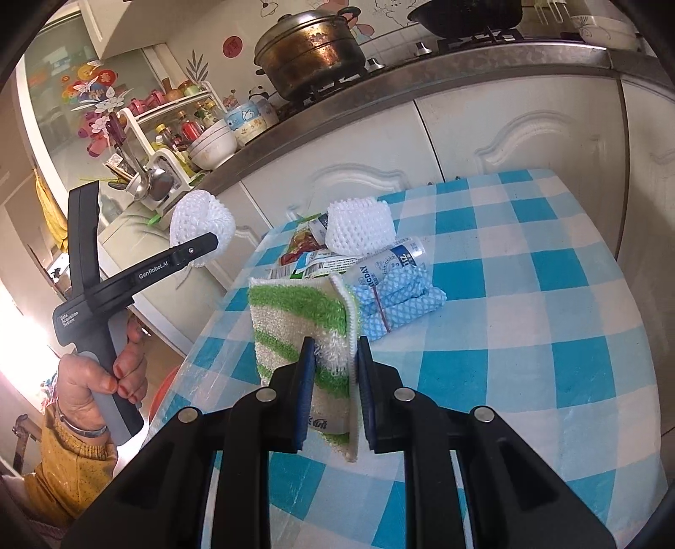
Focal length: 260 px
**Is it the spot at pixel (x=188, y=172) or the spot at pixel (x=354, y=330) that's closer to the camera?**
spot at pixel (x=354, y=330)

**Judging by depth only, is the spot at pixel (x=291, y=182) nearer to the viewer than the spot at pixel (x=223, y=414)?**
Nope

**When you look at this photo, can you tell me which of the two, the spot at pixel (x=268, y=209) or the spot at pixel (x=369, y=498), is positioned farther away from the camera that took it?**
spot at pixel (x=268, y=209)

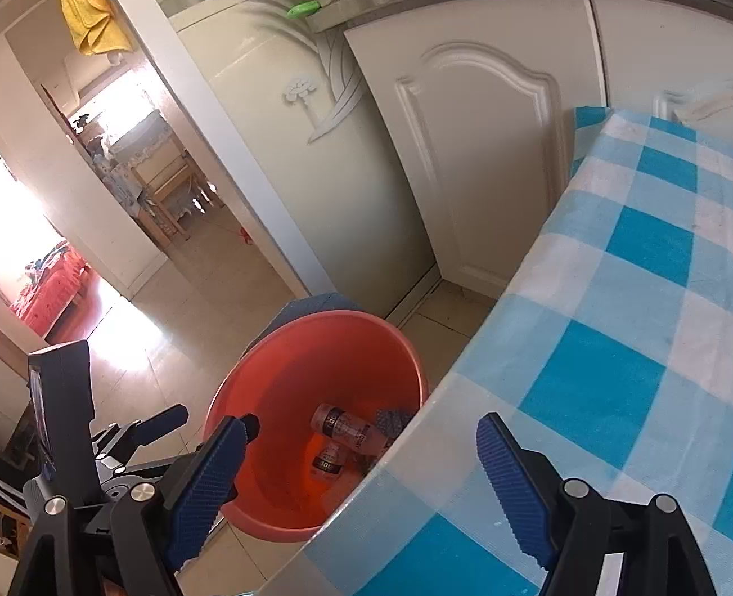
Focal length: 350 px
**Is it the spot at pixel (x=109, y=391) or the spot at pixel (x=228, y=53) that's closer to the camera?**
spot at pixel (x=228, y=53)

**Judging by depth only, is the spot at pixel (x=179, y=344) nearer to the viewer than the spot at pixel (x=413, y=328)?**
Nope

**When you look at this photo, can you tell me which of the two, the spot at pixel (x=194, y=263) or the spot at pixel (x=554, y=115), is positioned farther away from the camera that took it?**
spot at pixel (x=194, y=263)

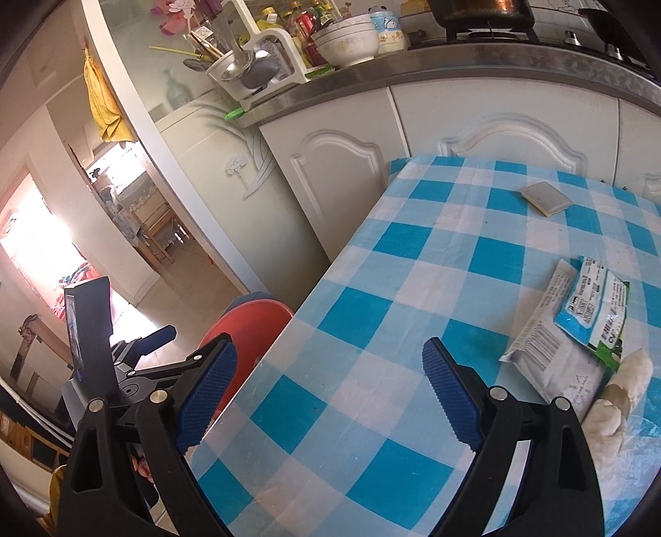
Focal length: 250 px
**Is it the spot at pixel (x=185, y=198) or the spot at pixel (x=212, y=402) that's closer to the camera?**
spot at pixel (x=212, y=402)

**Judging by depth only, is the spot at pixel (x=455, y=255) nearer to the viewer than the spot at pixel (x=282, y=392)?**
Nope

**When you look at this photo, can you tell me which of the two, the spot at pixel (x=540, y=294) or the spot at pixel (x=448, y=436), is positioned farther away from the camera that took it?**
spot at pixel (x=540, y=294)

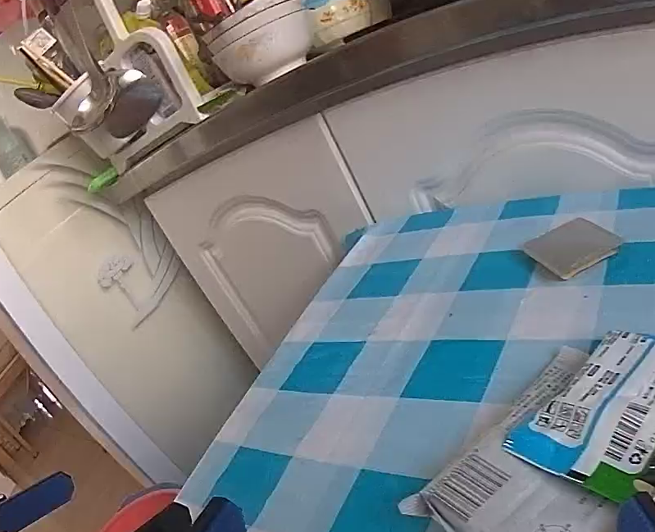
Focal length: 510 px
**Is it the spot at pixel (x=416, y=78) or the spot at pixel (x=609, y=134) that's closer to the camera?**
spot at pixel (x=609, y=134)

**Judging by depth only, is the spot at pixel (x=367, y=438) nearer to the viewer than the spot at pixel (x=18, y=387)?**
Yep

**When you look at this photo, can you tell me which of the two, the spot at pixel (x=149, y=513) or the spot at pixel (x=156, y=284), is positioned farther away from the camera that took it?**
spot at pixel (x=156, y=284)

